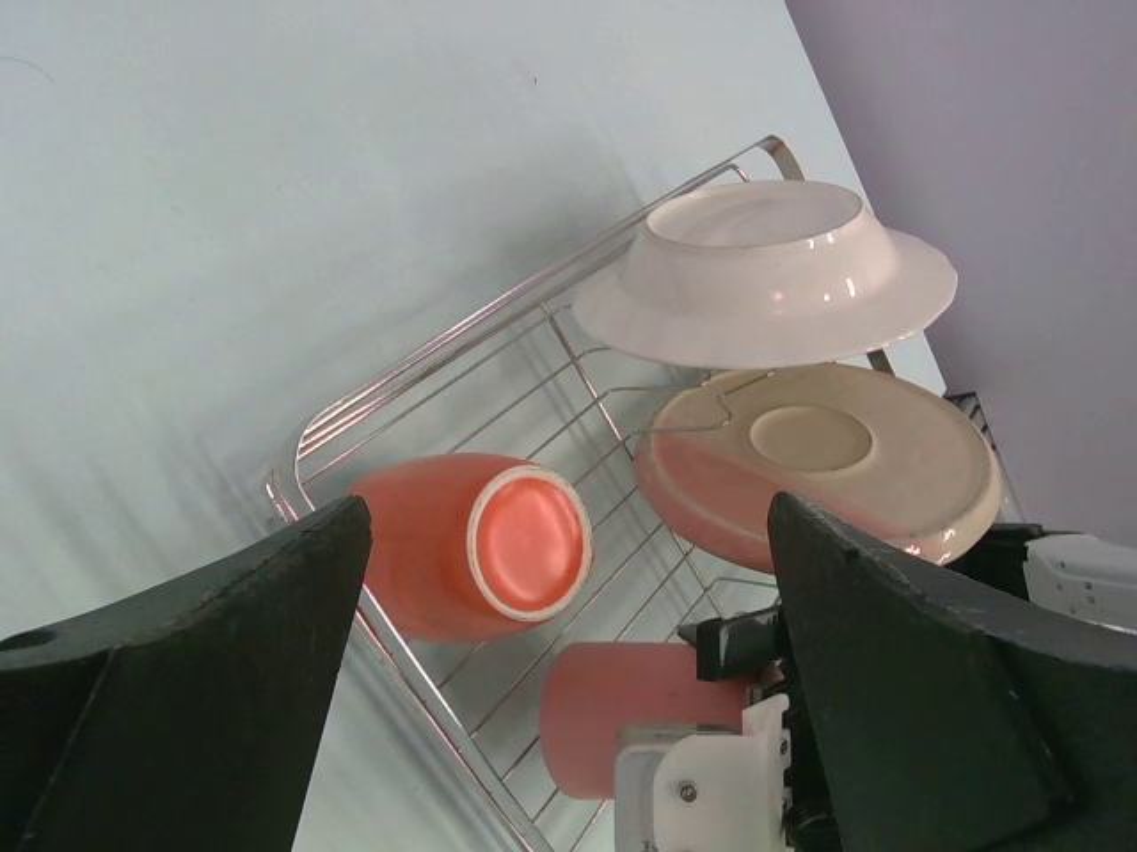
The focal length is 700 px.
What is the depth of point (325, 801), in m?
0.32
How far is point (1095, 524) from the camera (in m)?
0.88
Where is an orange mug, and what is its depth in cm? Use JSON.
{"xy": [480, 533], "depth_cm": 24.7}
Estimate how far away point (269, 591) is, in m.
0.10
